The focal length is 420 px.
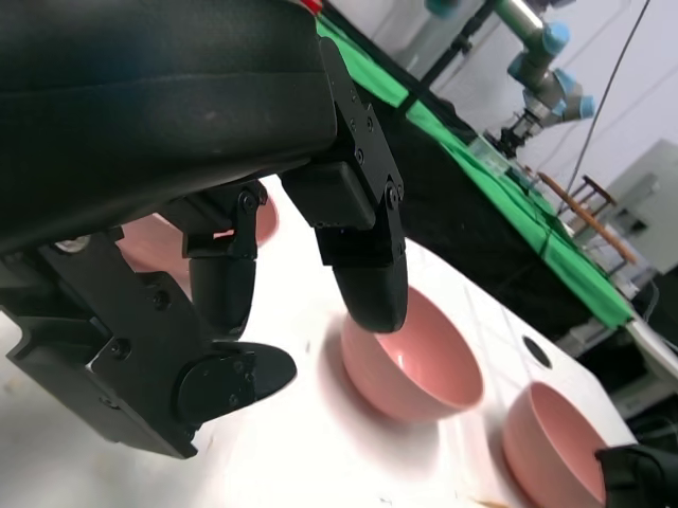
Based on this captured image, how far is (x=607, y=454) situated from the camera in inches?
14.17

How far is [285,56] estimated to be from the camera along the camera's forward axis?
7.6 cm

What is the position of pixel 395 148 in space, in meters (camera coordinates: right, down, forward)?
(0.110, -0.228, 0.907)

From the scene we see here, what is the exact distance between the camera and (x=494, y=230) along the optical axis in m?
0.974

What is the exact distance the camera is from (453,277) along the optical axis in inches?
24.99

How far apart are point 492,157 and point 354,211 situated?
101.7cm

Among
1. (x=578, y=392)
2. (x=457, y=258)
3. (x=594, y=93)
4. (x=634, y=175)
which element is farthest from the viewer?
(x=594, y=93)

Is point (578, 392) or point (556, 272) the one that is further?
point (556, 272)

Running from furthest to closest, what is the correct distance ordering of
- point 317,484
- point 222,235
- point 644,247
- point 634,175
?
point 634,175
point 644,247
point 317,484
point 222,235

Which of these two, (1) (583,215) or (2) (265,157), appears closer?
(2) (265,157)

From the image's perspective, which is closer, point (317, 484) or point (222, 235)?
point (222, 235)

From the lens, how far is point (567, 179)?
2.074 metres

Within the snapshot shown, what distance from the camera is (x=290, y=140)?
0.255ft

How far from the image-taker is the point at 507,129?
1315mm

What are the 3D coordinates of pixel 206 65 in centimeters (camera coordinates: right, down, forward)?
(-2.1, -2.8, 6.2)

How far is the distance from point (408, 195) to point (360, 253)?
2.767 ft

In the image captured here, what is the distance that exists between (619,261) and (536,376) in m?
1.096

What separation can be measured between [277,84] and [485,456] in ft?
1.198

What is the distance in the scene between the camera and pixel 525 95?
1303mm

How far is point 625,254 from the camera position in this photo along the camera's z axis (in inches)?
45.48

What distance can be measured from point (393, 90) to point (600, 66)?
5.036 ft

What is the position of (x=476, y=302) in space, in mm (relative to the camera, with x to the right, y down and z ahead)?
(195, 72, 622)

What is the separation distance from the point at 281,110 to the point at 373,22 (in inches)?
80.91
